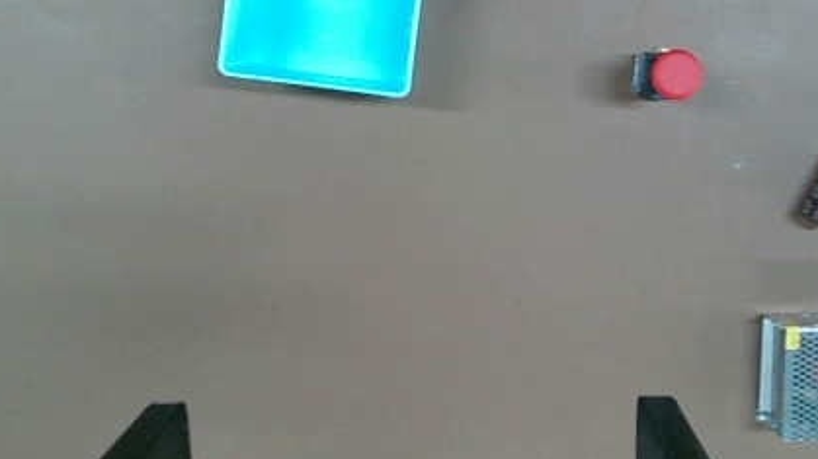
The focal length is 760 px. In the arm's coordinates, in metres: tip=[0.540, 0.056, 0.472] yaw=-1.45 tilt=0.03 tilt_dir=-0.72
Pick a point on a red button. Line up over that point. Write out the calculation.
Red button: pixel (672, 73)
Where the gripper would land: (441, 166)
Error right in the image ≈ 0.175 m
Error up in the image ≈ 0.074 m
Image right, in the arm's axes = (cos(yaw), sin(yaw)) = (cos(-1.45), sin(-1.45)) = (0.121, -0.993)
Image up, in the arm's axes = (-sin(yaw), cos(yaw)) = (0.993, 0.121)
Move = error right · image right + error up · image up = 0.175 · (0.121, -0.993) + 0.074 · (0.993, 0.121) = (0.095, -0.165) m
New position = tip + move = (0.540, 0.056) + (0.095, -0.165) = (0.635, -0.109) m
Distance to move = √(0.095² + (-0.165)²) = 0.190 m
Already lined up (within 0.02 m)? 0.190 ≥ 0.02, so no
